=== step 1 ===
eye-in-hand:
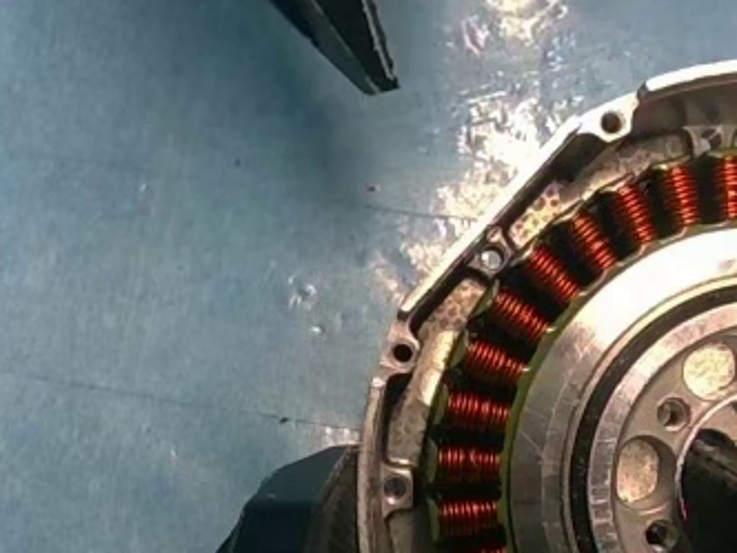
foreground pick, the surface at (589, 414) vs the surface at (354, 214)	the surface at (589, 414)
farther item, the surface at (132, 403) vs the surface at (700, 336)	the surface at (132, 403)
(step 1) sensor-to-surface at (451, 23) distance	0.149m
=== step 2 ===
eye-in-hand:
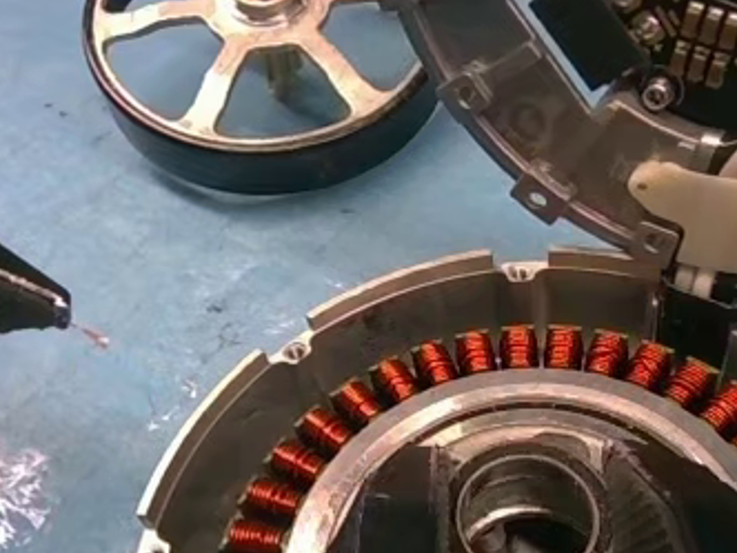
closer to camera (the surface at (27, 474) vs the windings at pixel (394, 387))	the windings at pixel (394, 387)
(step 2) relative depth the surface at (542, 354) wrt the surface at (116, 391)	-0.044m
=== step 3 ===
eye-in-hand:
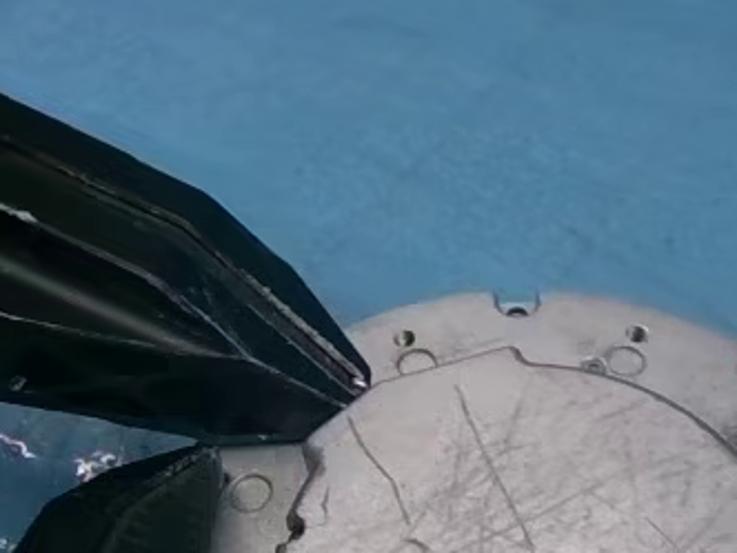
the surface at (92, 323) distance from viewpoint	0.095m
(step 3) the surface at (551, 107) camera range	0.225m
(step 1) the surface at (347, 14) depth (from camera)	0.105m
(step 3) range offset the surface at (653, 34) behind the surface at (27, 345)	0.147m
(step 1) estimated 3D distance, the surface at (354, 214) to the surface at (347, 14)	0.041m
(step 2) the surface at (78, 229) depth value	0.213m
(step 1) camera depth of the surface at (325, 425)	0.132m
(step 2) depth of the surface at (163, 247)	0.203m
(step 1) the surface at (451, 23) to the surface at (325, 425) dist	0.069m
